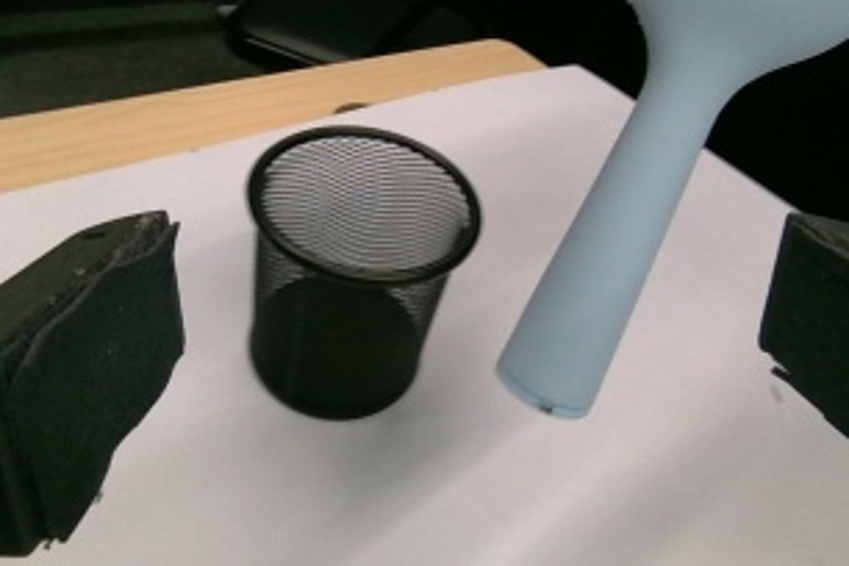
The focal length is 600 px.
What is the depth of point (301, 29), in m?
0.985
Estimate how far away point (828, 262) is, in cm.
8.1
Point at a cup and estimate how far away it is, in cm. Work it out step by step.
Position in the image: (364, 212)
Edge pixels: (363, 129), (363, 414)
Size in the image = 414 − 129 = 285 px
Physical size ≈ 12.6 cm
Distance from the camera = focal length × physical size / size in the image = 600 × 12.6 / 285 = 26.5 cm
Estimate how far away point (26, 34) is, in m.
1.546
